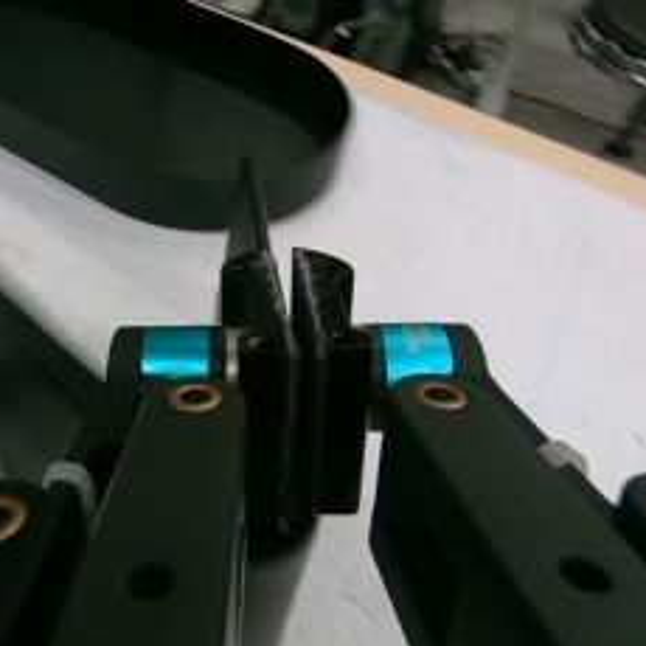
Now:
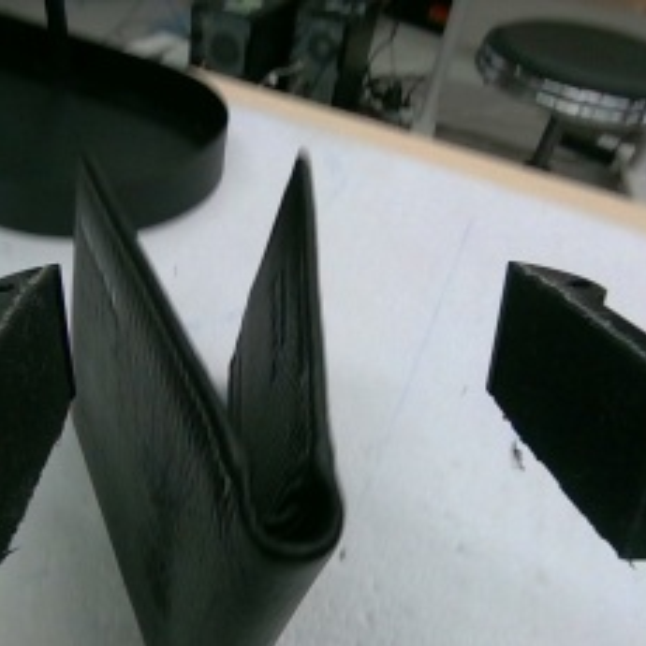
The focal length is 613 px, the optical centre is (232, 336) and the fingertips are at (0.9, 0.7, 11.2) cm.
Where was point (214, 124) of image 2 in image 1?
[333, 114]
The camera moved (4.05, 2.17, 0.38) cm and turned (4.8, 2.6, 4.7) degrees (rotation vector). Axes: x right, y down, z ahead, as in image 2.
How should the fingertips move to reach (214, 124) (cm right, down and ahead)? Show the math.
Match in image 1: (333, 114)
Lens distortion: small
Without the rotation = (333, 114) rotated by (-4.8, -2.6, -4.7) degrees = (287, 165)
Parallax in x = 287 - 214 = 73 px
Pixels from centre = 287 - 232 = 55 px
Depth = (focal length * move right - pixels from centre * move ahead) / parallax = (613 * 4.05 - 55 * 0.38) / 73 = (2482.65 - 20.9) / 73 = 2461.75 / 73 = 33.7 cm
Right of the camera = (x - centre x) * depth / focal length = (214 - 232) * 33.7 / 613 = -1.0 cm
Down from the camera = (y - centre y) * depth / focal length = (124 - 336) * 33.7 / 613 = -11.7 cm
From the fingertips = (right, down, depth) - fingertips = (-1.0, -11.7, 33.7) - (0.9, 0.7, 11.2) = (-1.9, -12.4, 22.5) cm
Is that point where the fingertips would close? no
